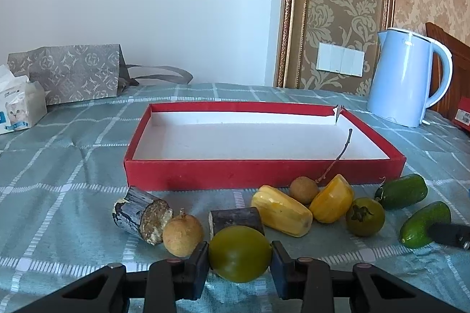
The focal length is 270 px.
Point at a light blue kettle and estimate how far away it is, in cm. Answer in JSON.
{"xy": [409, 77], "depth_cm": 50.2}
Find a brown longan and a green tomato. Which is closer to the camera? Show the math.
Brown longan: pixel (183, 234), depth ~ 17.5 cm
Green tomato: pixel (240, 254), depth ~ 13.0 cm
Compare the depths: 13.0 < 17.5
Closer to the camera: green tomato
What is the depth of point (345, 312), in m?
0.148
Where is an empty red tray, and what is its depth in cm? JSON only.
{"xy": [260, 171], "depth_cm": 25.0}
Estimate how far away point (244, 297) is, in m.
0.158
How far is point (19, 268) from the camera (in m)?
0.145
